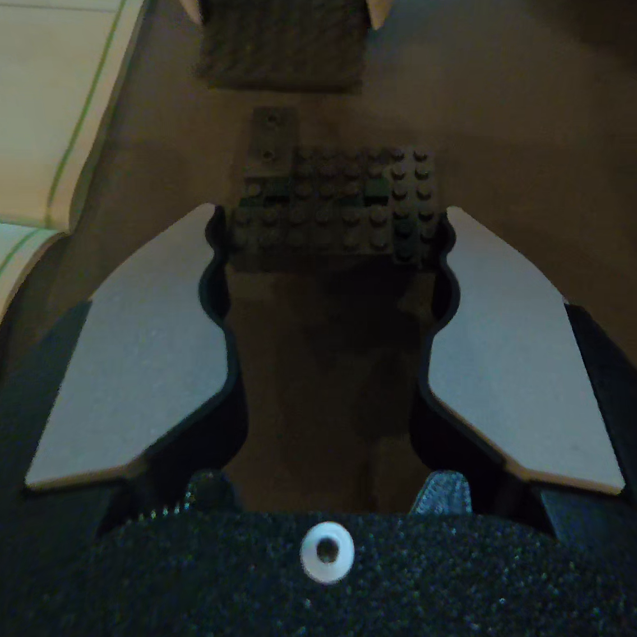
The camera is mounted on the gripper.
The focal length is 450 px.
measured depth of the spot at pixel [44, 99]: 179mm.
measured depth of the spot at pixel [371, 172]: 141mm.
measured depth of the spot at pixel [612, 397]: 73mm.
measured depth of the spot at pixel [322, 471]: 157mm.
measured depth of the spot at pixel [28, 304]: 173mm.
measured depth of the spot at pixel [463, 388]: 75mm.
